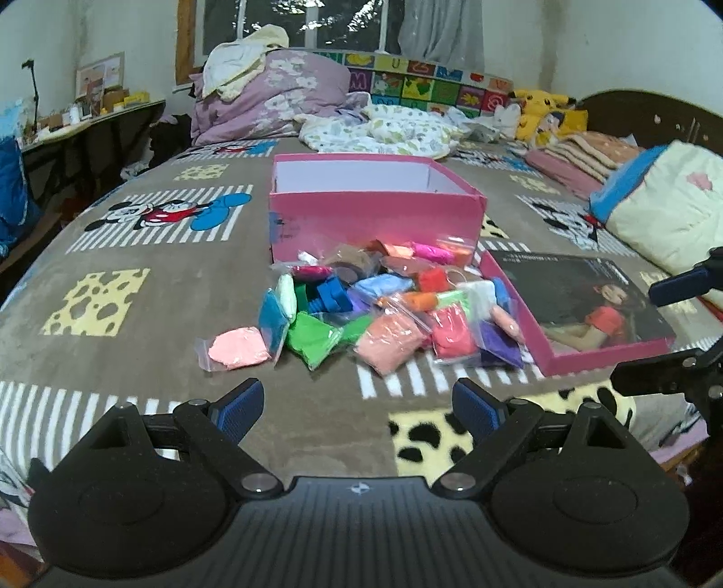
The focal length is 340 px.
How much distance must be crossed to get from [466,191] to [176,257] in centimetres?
42.8

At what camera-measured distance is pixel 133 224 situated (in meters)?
0.517

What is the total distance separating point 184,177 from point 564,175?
123.8 centimetres

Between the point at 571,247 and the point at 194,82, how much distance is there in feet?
5.085

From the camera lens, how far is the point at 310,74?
1.207m

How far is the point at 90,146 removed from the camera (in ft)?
4.700

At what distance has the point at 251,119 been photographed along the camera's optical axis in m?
1.132

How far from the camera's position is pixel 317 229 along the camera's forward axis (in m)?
0.389

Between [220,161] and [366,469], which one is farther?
[220,161]

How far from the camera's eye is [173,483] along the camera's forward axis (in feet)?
0.173

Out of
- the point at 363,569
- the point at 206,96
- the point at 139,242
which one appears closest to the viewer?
the point at 363,569

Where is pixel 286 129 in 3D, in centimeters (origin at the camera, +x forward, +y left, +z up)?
(118.2, 28.1, 67.2)

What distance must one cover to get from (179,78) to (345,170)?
1664 mm

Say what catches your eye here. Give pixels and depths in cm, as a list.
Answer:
- open pink box (375,207): 38.7 cm
- brown cartoon bed cover (149,253): 43.8 cm
- box lid (583,307): 36.4 cm

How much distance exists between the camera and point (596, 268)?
1.463 ft

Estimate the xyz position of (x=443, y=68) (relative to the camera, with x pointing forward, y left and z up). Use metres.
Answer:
(1.520, -0.473, 1.297)

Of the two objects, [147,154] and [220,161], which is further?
[147,154]

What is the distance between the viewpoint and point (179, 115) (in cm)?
150.6
